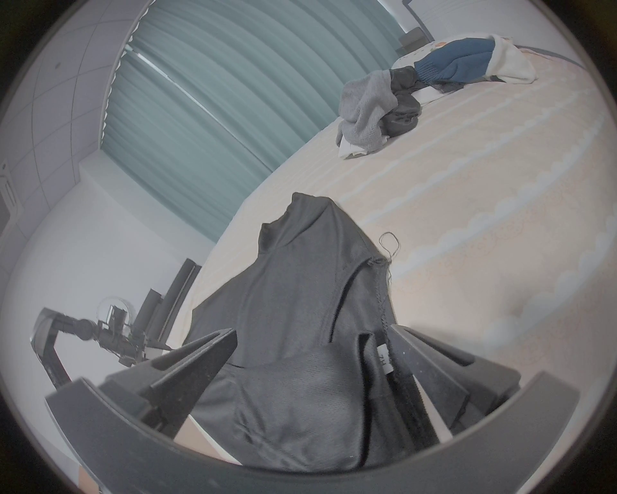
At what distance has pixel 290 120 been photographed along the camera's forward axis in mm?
1188

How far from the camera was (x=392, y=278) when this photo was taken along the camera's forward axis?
129 millimetres

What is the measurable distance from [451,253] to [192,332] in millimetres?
600

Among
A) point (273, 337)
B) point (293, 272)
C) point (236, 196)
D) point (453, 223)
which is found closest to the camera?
point (453, 223)

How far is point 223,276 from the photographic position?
0.484 metres

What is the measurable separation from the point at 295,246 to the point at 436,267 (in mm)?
195

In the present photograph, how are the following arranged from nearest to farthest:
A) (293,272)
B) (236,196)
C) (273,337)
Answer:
(273,337), (293,272), (236,196)

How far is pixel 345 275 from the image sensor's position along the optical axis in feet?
0.504

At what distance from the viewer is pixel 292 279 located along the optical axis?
0.219m

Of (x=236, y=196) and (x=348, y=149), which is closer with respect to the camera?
(x=348, y=149)

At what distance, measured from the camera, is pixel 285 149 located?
4.500 ft

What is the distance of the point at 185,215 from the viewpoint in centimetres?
209.2

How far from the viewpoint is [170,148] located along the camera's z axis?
53.32 inches

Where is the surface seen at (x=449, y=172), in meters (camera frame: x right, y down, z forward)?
(0.152, -0.080, 0.135)

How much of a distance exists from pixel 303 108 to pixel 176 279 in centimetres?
242.3

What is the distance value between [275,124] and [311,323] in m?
1.579

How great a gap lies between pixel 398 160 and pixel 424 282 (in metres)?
0.192

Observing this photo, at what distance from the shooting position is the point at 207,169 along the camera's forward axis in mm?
1578

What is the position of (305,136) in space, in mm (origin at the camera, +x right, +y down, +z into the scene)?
(-21, -950, 1273)

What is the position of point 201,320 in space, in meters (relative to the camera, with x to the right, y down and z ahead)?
(-0.303, 0.207, 0.398)

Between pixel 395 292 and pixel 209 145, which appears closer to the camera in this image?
pixel 395 292

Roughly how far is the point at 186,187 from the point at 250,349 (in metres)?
2.309

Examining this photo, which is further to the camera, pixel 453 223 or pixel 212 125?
pixel 212 125
